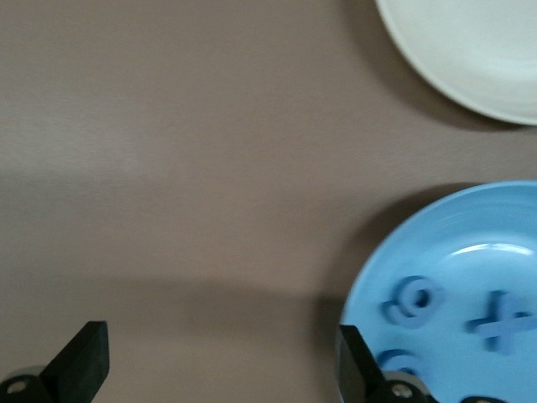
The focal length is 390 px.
To be horizontally centred in the photo, the beige plate at pixel [464, 51] would need to move left.
Along the image's vertical axis, the blue plate at pixel [523, 222] is displaced from the beige plate at pixel [464, 51] in this direction: down.
Direction to move the gripper sideways, away from the blue plate at pixel [523, 222]: left.
